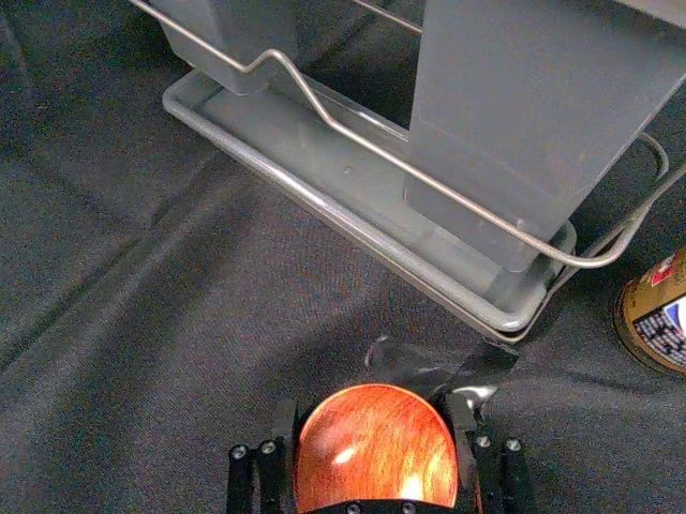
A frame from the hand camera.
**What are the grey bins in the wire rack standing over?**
The grey bins are standing over a shallow grey tray.

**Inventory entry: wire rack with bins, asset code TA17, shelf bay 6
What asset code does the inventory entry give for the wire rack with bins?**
TA17

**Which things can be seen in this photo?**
Wire rack, grey bins, grey tray, reddish round wooden object, gold container, dark cloth, black gripper

**So which is further, pixel column 247, row 161 or pixel column 531, row 308?**
That's pixel column 247, row 161.

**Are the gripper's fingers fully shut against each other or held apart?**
The fingers are held apart, on either side of a round reddish object.

